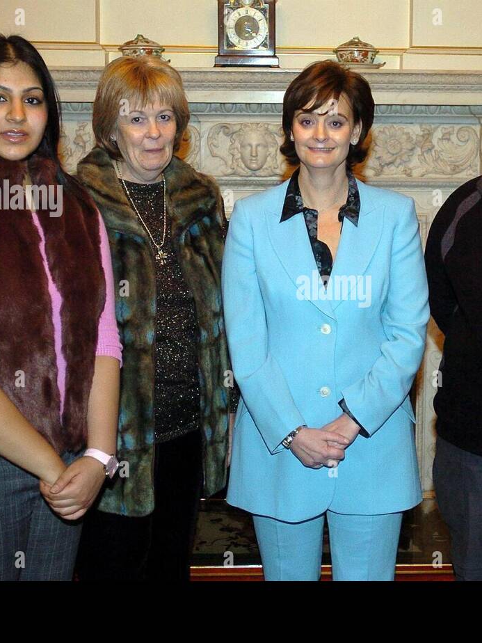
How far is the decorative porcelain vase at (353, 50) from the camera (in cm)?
390.4
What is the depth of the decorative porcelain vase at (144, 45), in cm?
382.2
